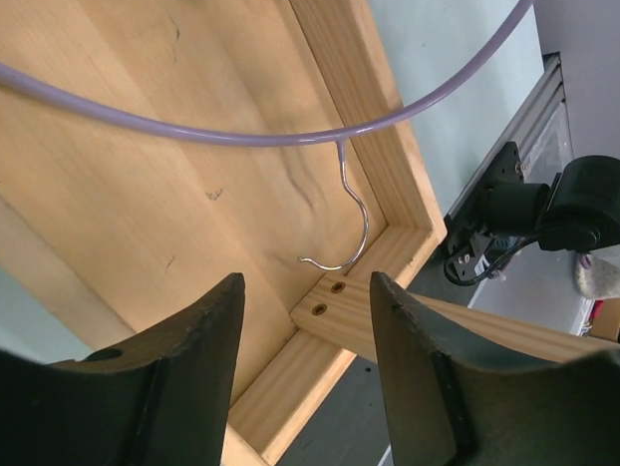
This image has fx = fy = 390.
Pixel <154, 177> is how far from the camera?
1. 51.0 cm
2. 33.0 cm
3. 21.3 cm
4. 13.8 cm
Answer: 3
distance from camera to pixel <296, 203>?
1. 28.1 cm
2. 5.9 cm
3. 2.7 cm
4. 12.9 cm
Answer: 1
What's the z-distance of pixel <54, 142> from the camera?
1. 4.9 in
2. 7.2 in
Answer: 2
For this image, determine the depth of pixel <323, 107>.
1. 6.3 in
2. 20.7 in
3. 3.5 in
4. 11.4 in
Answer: 4
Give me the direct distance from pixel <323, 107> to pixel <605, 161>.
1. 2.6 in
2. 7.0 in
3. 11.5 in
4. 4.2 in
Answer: 3
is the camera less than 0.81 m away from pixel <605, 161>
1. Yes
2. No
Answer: 1
